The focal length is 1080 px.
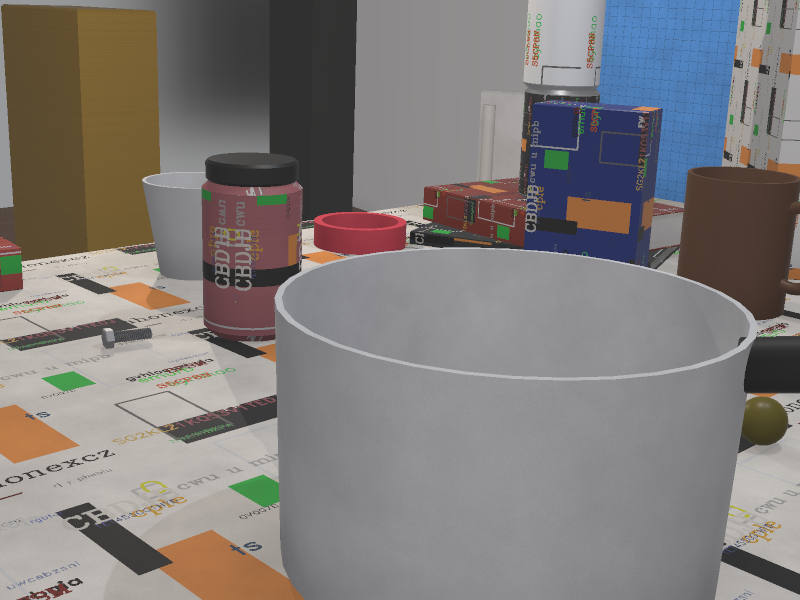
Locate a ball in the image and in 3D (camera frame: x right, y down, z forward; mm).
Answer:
(764, 421), at (202, 67, 597)

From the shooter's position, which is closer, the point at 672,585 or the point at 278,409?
the point at 672,585

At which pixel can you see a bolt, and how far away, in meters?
[124, 336], 0.741 meters

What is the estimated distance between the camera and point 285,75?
3.34m

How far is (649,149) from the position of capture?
789mm

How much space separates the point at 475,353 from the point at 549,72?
1.754 ft

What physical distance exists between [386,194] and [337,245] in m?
4.27

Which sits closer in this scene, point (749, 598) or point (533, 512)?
point (533, 512)

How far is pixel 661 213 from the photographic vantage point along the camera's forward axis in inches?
40.70

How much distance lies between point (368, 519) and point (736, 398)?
0.15 metres

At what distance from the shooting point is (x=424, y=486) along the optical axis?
15.02 inches

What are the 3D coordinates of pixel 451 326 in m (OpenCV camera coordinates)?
(0.027, 0.014, 0.559)

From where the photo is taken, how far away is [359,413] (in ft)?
1.27

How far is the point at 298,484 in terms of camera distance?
429 mm

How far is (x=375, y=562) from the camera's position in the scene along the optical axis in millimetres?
400

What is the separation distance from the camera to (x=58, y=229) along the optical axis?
1957mm

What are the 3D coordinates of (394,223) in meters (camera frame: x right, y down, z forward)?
(-0.006, -0.077, 1.087)

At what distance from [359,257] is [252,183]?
0.23 metres

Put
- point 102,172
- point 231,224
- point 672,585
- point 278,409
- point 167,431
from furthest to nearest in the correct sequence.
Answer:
1. point 102,172
2. point 231,224
3. point 167,431
4. point 278,409
5. point 672,585
